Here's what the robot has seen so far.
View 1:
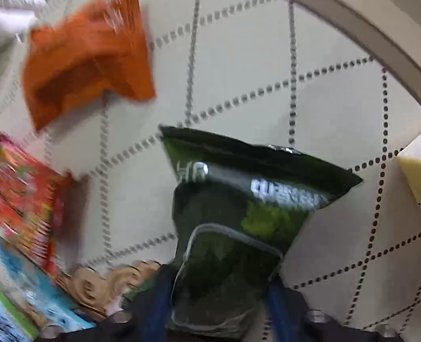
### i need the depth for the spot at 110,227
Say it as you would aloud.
six inches

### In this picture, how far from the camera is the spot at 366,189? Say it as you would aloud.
five inches

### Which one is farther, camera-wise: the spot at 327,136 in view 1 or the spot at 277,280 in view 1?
the spot at 327,136 in view 1

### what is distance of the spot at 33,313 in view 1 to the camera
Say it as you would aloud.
seven inches

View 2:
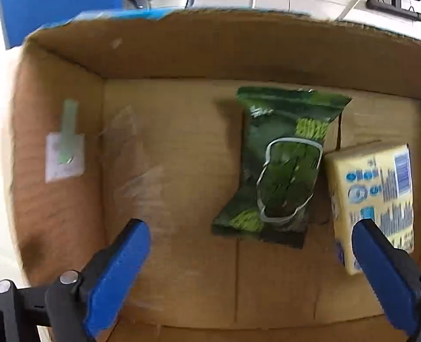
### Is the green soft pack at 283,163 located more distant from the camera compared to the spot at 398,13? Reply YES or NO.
NO

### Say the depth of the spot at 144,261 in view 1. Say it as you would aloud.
six inches

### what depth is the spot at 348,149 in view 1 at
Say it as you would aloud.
five inches

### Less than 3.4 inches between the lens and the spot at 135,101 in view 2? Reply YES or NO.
NO

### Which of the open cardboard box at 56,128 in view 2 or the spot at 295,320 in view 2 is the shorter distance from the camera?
the open cardboard box at 56,128 in view 2

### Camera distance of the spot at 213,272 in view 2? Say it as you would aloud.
nine inches

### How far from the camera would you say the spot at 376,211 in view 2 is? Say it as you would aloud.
six inches

